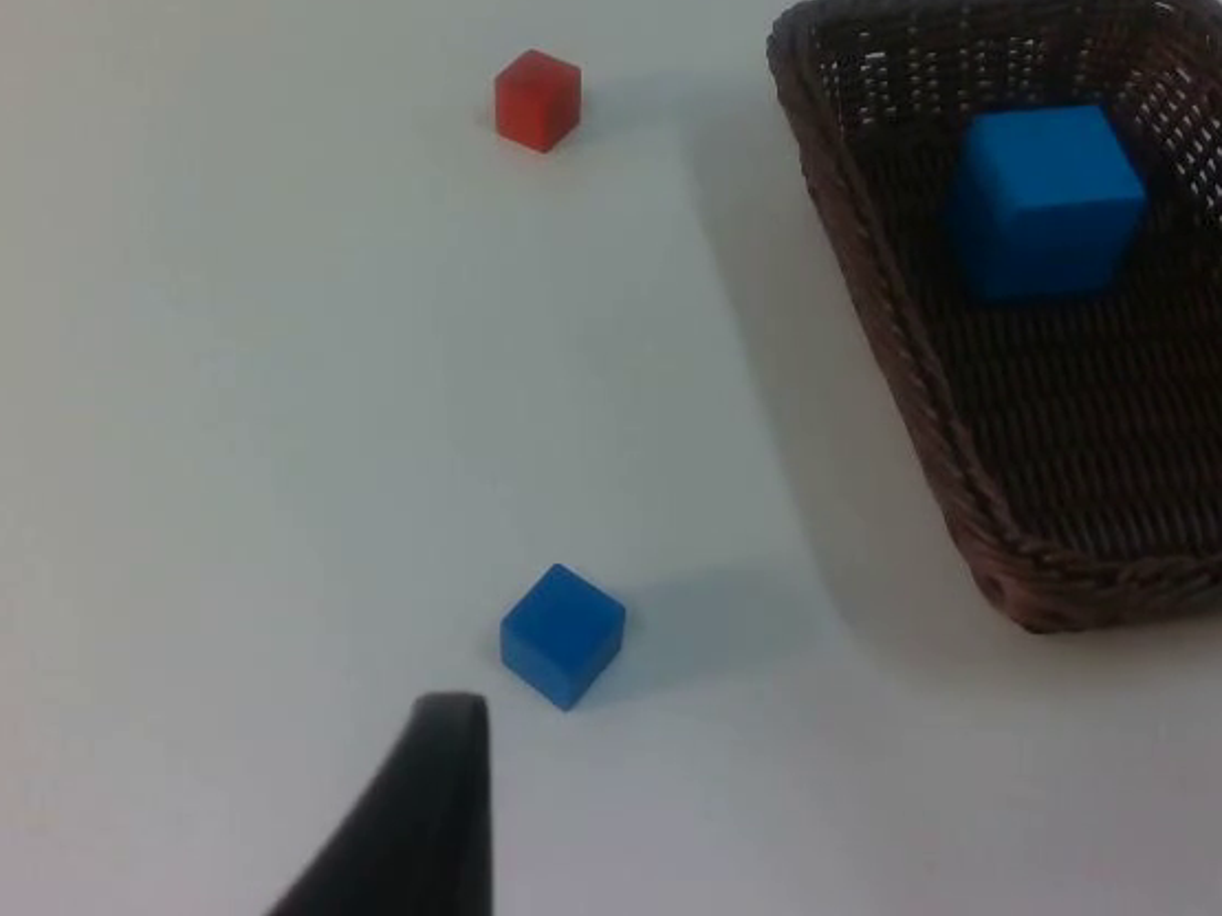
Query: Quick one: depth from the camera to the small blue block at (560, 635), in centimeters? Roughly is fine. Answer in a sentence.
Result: The camera sees the small blue block at (560, 635) at a depth of 42 cm.
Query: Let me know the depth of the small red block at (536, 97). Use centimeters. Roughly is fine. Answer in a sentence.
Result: From the viewpoint of this photo, the small red block at (536, 97) is 58 cm away.
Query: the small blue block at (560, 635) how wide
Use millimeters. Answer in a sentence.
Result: Edge to edge, the small blue block at (560, 635) spans 34 mm.
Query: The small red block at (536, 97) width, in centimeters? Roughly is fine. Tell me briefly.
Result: The small red block at (536, 97) measures 4 cm across.
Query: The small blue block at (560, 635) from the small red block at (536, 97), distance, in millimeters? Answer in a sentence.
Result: Taking depth into account, the small blue block at (560, 635) and the small red block at (536, 97) are 262 mm apart.
